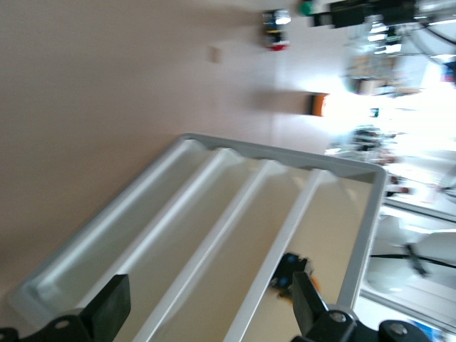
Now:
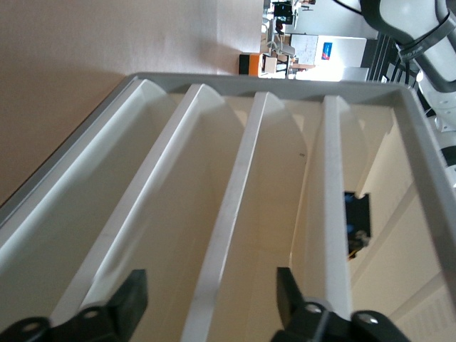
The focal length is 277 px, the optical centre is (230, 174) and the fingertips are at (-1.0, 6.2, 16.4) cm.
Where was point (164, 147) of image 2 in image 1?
[182, 196]
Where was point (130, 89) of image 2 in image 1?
[175, 147]
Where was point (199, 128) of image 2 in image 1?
[222, 179]
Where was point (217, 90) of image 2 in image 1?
[240, 152]
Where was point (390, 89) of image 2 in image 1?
[369, 170]
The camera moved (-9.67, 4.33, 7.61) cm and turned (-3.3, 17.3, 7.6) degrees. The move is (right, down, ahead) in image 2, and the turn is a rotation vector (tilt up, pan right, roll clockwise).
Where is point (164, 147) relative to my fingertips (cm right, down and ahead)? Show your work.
Match in image 1: (182, 196)
Lens distortion: small
Without the rotation = (182, 196) rotated by (3.3, -17.3, -7.6) degrees = (91, 194)
Disparity in x = 91 - 164 = -73 px
Pixels from centre = 91 - 230 = -139 px
Depth = (focal length * move right - pixels from centre * move ahead) / disparity = (277 * (-9.67) - (-139) * 7.61) / (-73) = (-2678.59 - (-1057.79)) / (-73) = -1620.8 / (-73) = 22.2 cm
Right of the camera = (x - centre x) * depth / focal length = (164 - 230) * 22.2 / 277 = -5.3 cm
Down from the camera = (y - centre y) * depth / focal length = (147 - 174) * 22.2 / 277 = -2.2 cm
Offset = (right, down, depth) - fingertips = (-5.3, -2.2, 22.2) - (-1.0, 6.2, 16.4) = (-4.3, -8.4, 5.8) cm
Would the fingertips close on that exact spot? no
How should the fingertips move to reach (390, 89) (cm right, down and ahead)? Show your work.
Match in image 1: (369, 170)
Lens distortion: small
Without the rotation = (369, 170) rotated by (3.3, -17.3, -7.6) degrees = (274, 144)
Disparity in x = 274 - 390 = -116 px
Pixels from centre = 274 - 230 = 44 px
Depth = (focal length * move right - pixels from centre * move ahead) / disparity = (277 * (-9.67) - 44 * 7.61) / (-116) = (-2678.59 - 334.84) / (-116) = -3013.43 / (-116) = 26.0 cm
Right of the camera ≈ 15.2 cm
Down from the camera ≈ -8.0 cm
Offset = (right, down, depth) - fingertips = (15.2, -8.0, 26.0) - (-1.0, 6.2, 16.4) = (16.2, -14.2, 9.6) cm
Would the fingertips close on that exact spot? no
